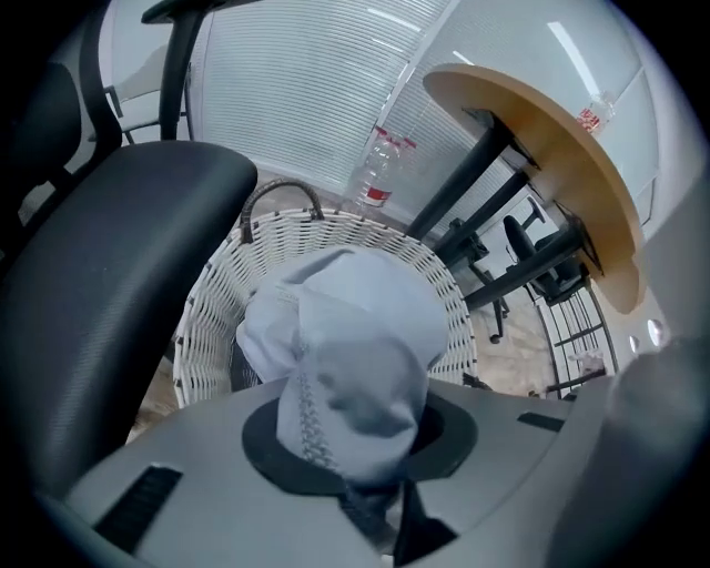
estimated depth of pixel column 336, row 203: 0.986 m
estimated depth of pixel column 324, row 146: 0.807 m
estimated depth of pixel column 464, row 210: 1.005 m
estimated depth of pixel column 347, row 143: 0.786 m
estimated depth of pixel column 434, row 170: 0.836 m
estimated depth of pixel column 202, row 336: 0.147 m
